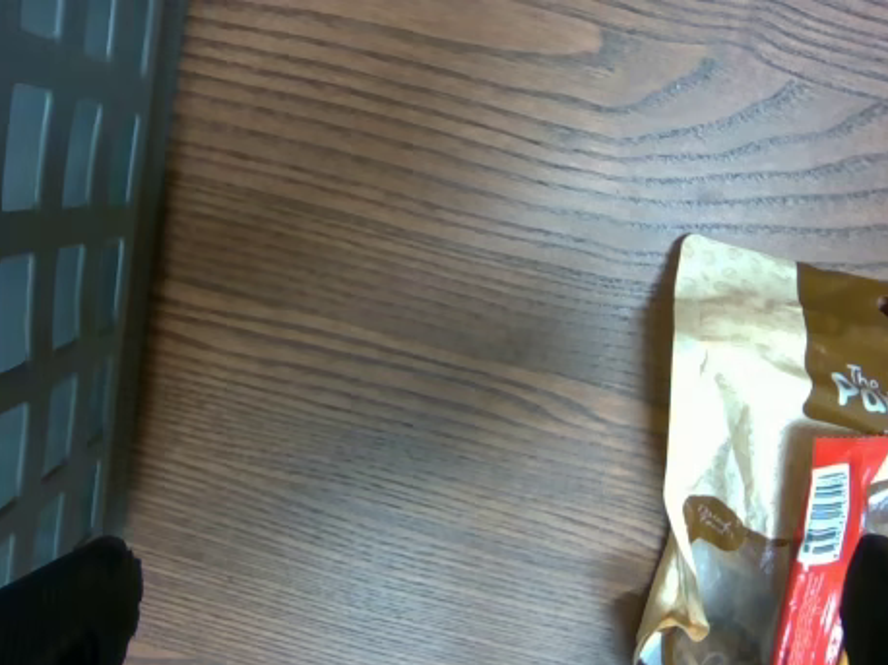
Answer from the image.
**Would moving the gripper left in the camera's view bring it closer to the brown pouch at x=821, y=351?**
no

**Would a rule saying the gripper must be to the right of the brown pouch at x=821, y=351, in the camera's view, be satisfied?**
no

**In a left-to-right scan of the image, is the grey basket at x=16, y=88 met before or after the midpoint?**
before

